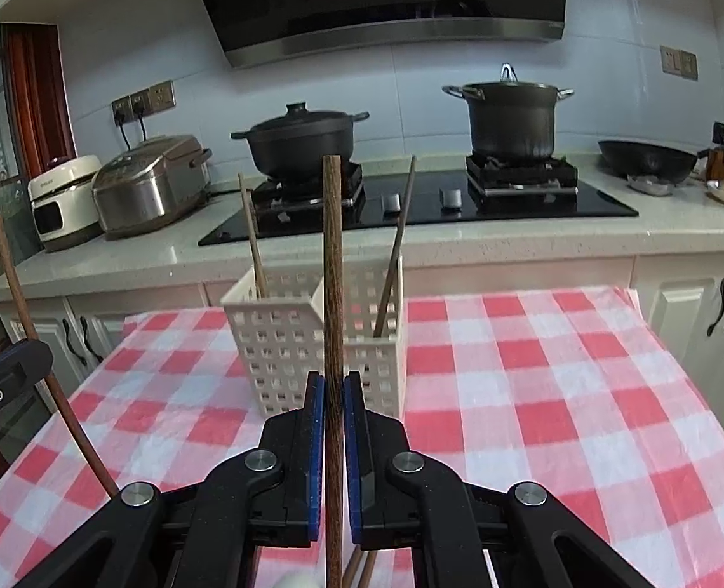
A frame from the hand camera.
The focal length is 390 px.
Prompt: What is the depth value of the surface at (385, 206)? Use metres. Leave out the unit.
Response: 0.643

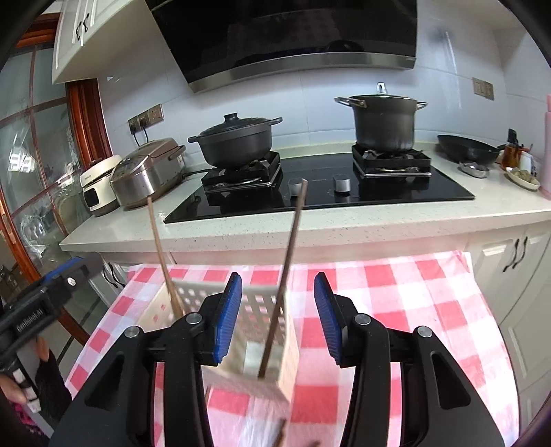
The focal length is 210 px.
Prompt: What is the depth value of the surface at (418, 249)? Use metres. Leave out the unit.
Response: 0.363

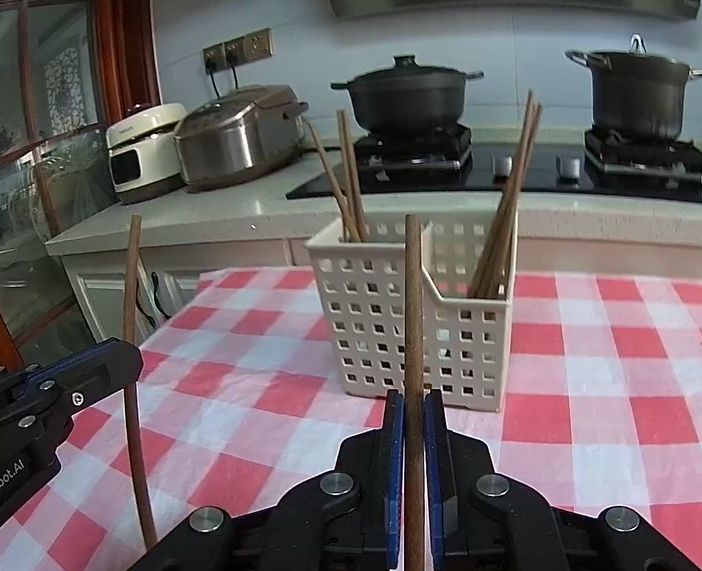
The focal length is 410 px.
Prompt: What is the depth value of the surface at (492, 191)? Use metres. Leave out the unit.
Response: 0.553

